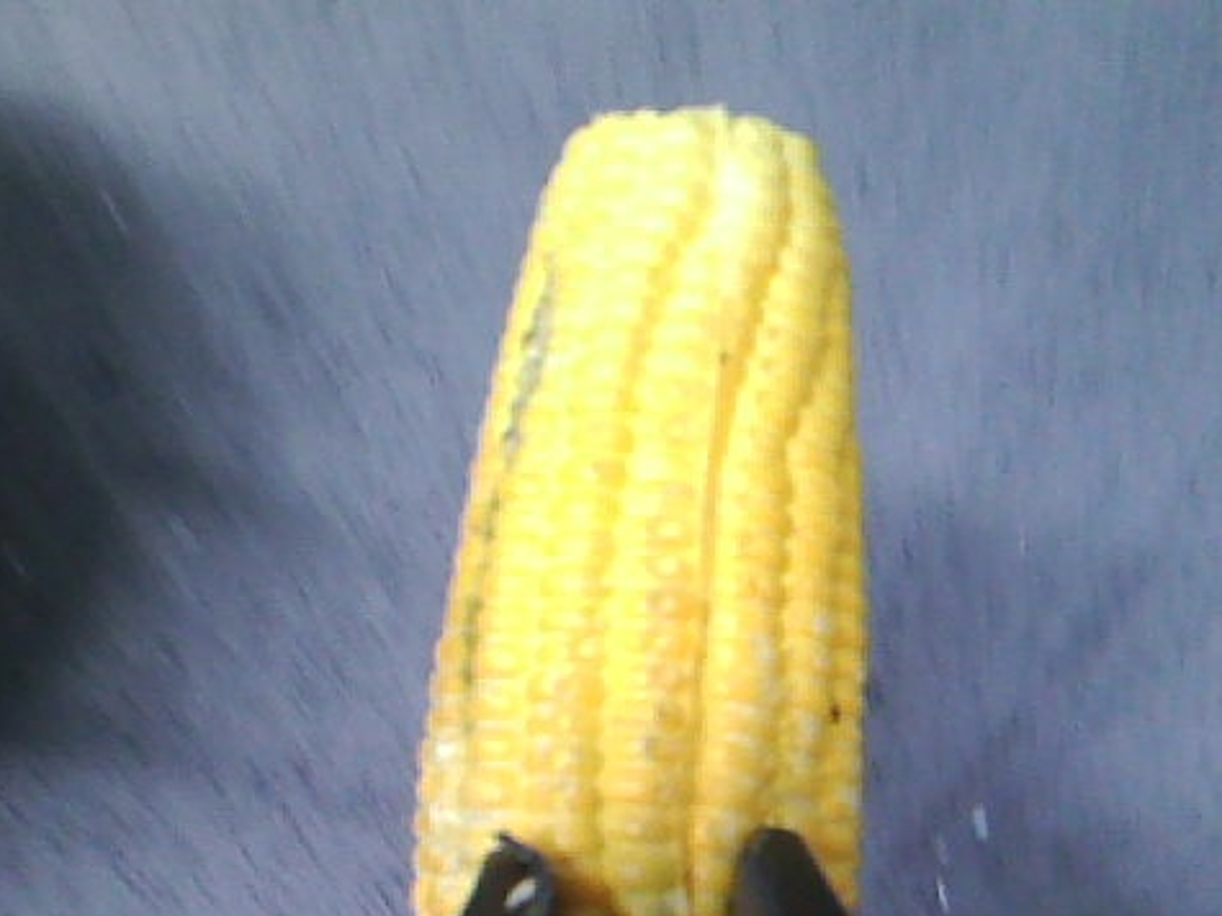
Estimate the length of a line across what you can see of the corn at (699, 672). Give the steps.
Real span ≈ 4.1 cm
Edge pixels: (438, 663), (860, 679)
Apparent span = √((860 - 438)² + (679 - 663)²) = 422 px
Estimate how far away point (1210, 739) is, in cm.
28.5
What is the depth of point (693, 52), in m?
0.368
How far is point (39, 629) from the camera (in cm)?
29.4
